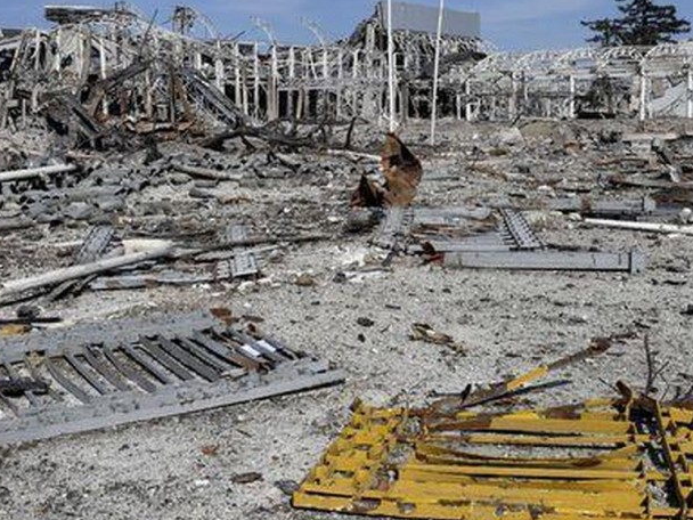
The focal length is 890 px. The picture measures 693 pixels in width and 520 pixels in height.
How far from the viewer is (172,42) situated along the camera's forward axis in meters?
29.8

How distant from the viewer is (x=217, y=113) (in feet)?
84.6

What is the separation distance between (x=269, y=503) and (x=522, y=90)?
3716 cm

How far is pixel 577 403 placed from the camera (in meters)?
4.92

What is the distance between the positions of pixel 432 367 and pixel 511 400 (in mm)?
783

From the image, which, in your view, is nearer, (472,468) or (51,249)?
(472,468)

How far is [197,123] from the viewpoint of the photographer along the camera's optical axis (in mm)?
22841

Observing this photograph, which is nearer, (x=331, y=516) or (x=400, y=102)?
(x=331, y=516)

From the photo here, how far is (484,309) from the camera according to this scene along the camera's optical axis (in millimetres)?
7127

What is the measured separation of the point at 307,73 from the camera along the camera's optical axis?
37.2 metres

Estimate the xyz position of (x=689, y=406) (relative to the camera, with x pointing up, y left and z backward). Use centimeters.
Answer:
(-78, -182, -467)

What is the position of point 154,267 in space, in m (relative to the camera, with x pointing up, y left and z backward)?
(-0.07, 1.83, -8.63)

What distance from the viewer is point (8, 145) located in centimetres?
2061

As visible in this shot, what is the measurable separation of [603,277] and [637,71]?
101 feet

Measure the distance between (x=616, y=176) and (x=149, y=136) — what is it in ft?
35.6

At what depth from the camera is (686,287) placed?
7654 millimetres

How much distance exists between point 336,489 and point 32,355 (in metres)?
2.93

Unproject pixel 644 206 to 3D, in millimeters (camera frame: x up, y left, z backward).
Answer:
(678, -3822, -11214)

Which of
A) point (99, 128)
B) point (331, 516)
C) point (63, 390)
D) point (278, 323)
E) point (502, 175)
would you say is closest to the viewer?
point (331, 516)

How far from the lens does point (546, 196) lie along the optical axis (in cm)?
1348

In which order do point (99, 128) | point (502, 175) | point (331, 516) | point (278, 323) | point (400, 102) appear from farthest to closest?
1. point (400, 102)
2. point (99, 128)
3. point (502, 175)
4. point (278, 323)
5. point (331, 516)

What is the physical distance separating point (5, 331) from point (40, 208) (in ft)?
19.4

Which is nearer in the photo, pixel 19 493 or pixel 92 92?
pixel 19 493
